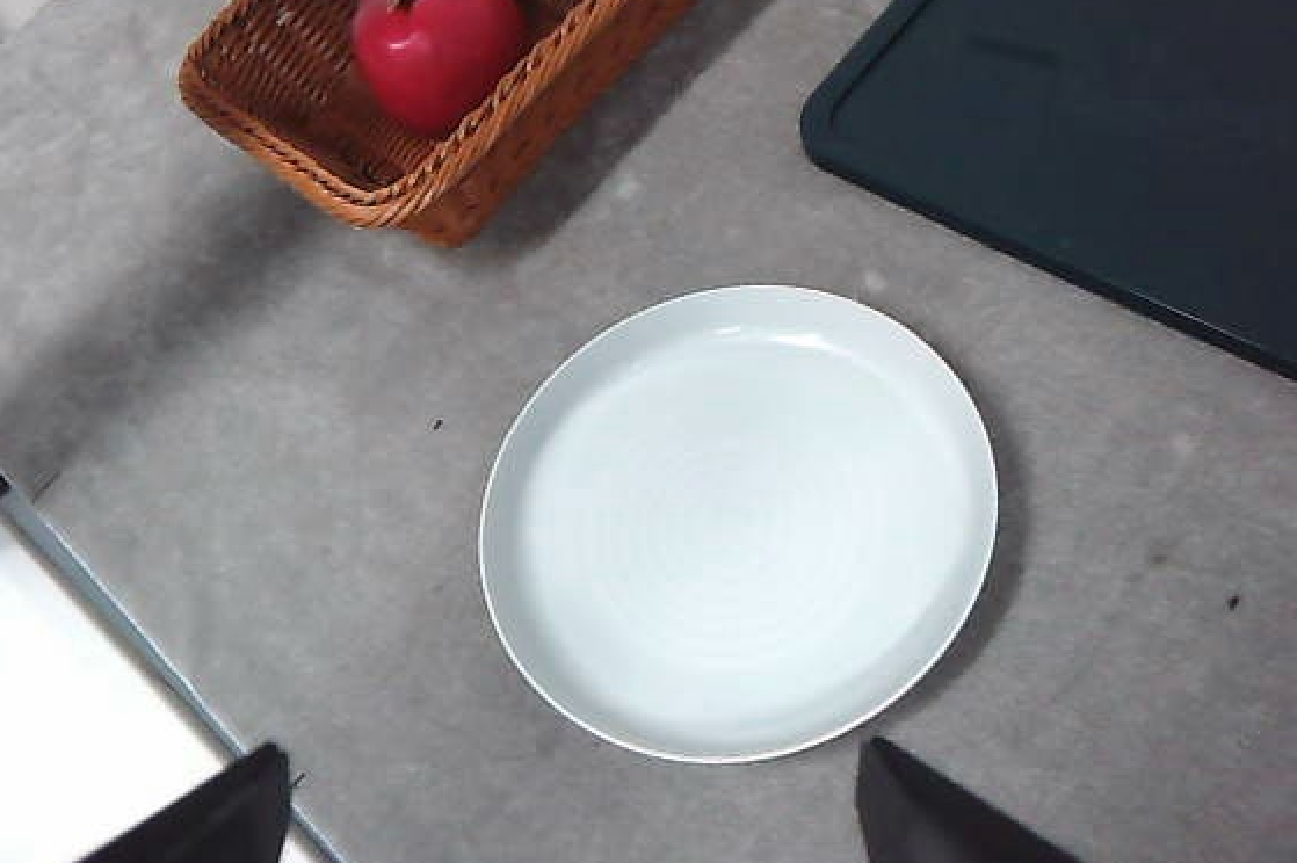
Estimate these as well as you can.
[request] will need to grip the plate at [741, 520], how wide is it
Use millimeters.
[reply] 184 mm
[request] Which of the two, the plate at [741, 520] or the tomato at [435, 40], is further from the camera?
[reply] the tomato
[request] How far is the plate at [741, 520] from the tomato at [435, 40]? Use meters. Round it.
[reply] 0.25 m
